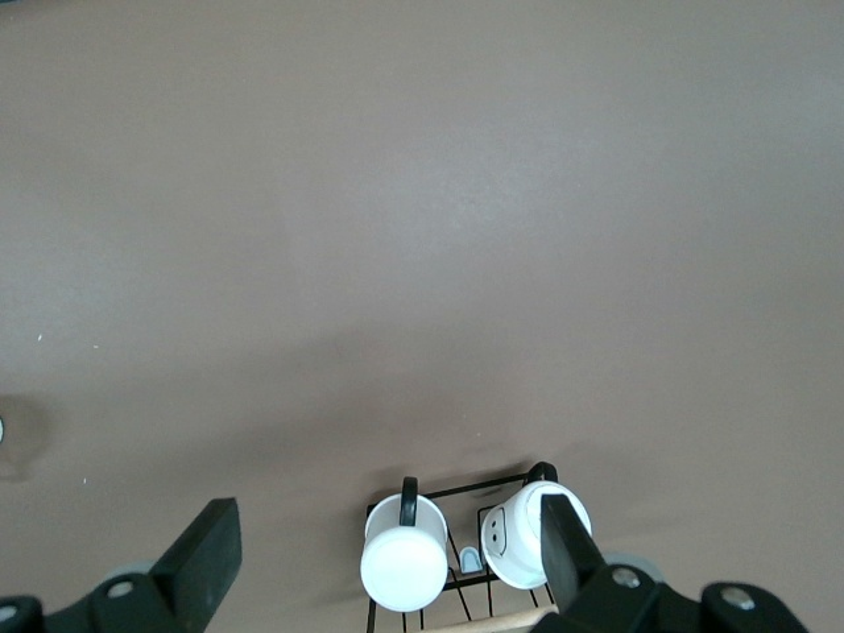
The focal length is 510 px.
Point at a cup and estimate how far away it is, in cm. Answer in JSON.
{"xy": [402, 561], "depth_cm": 49.1}
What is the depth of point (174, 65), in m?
0.574
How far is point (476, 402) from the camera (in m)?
0.642
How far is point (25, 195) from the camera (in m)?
0.587
